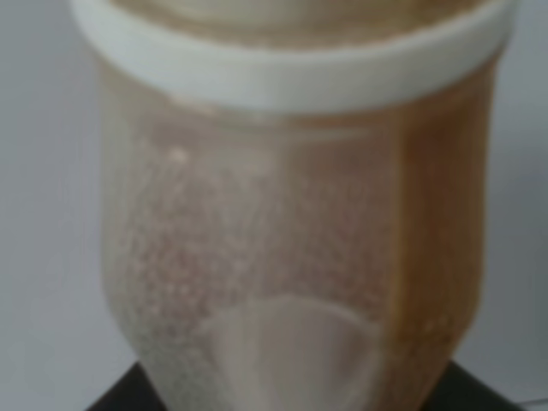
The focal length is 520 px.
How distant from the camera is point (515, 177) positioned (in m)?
0.215

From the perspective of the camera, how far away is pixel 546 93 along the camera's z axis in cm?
21.3

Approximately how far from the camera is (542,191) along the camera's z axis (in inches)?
8.40

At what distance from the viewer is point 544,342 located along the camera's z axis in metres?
0.215

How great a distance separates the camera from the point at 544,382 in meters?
0.213

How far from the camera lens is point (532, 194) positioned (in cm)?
21.4

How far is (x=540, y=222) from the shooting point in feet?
0.702
